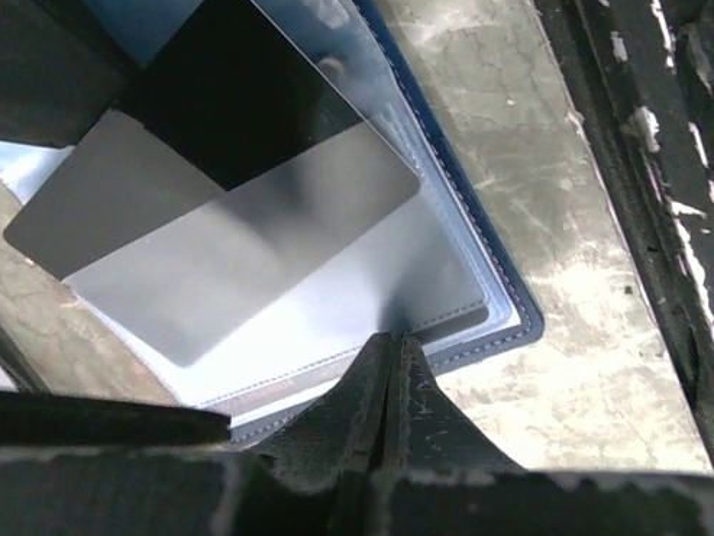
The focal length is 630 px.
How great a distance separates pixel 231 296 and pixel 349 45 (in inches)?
2.64

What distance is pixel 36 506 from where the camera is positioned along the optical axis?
34 mm

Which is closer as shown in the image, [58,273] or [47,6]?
[47,6]

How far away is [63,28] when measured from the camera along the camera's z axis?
4.58 inches

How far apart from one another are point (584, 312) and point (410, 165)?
58 millimetres

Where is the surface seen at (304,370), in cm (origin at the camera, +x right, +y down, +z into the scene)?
(-1.3, 2.7, 16.9)

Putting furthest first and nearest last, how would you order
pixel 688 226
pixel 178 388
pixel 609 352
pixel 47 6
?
pixel 178 388 → pixel 609 352 → pixel 688 226 → pixel 47 6

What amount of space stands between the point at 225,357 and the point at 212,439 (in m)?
0.06

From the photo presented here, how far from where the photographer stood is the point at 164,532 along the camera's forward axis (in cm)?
3.2

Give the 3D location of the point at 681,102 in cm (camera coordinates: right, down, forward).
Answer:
(6.7, -3.4, 12.2)

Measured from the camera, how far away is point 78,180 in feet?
0.48

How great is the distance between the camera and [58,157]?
0.505 feet

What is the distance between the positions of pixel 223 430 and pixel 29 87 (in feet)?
0.25

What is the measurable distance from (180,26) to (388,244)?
6.2 centimetres

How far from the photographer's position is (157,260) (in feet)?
0.51

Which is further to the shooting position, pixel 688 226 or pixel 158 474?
pixel 688 226

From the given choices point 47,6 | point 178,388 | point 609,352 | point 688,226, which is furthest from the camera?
point 178,388

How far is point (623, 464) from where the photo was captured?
0.558ft

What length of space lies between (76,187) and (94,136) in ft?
0.05

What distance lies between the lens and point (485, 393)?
16.9 centimetres

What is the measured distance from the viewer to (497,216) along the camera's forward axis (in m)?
0.14

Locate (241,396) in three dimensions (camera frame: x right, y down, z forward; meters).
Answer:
(-0.032, 0.036, 0.177)

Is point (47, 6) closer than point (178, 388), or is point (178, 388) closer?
point (47, 6)
